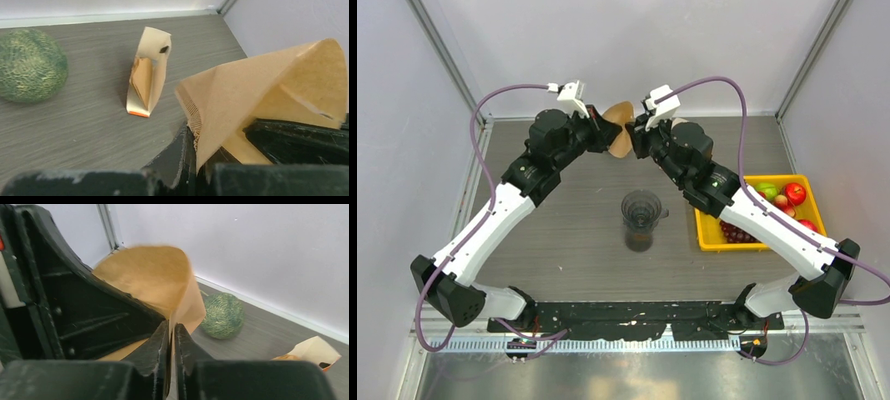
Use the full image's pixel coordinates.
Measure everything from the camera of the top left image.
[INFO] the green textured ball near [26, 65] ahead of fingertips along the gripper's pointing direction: 0.196 m.
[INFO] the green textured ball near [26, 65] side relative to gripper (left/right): Left.
